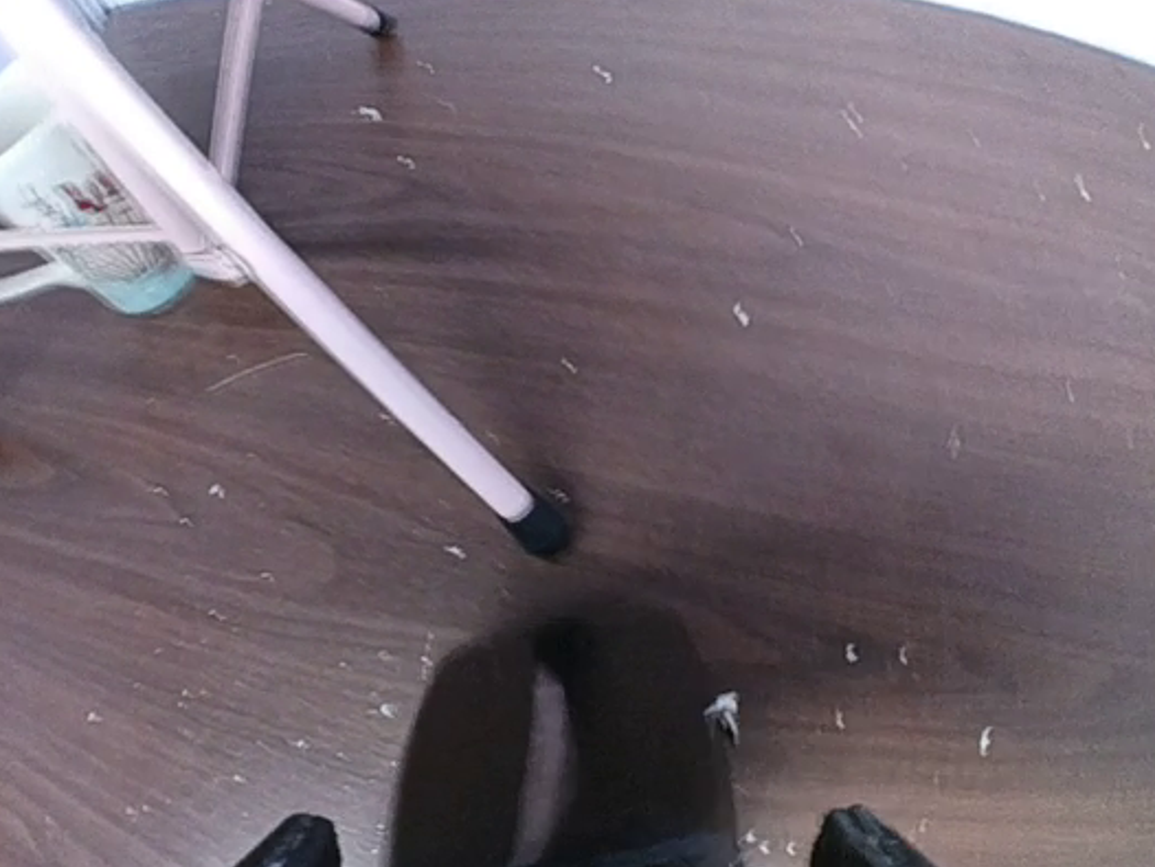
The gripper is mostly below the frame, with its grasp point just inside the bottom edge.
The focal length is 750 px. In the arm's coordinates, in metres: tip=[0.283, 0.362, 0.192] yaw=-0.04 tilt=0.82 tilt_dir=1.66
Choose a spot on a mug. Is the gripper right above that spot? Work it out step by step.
Mug: at (31, 176)
Going straight down, the gripper lands at: (642, 795)
Offset right in the picture: about -0.239 m
Offset up in the picture: about 0.231 m
Picture right, in the arm's axes = (cos(yaw), sin(yaw)) = (cos(-0.04), sin(-0.04)) = (0.999, -0.040)
Picture up, in the arm's axes = (-sin(yaw), cos(yaw)) = (0.040, 0.999)
Move = offset right * picture right + offset up * picture up = -0.239 * (0.999, -0.040) + 0.231 * (0.040, 0.999) = (-0.230, 0.240) m
Target = tip + move = (0.283, 0.362) + (-0.230, 0.240) = (0.053, 0.602) m
Length of the move = sqrt((-0.230)^2 + 0.240^2) = 0.332 m
Lined up (within 0.02 m)? 0.332 >= 0.02, so no
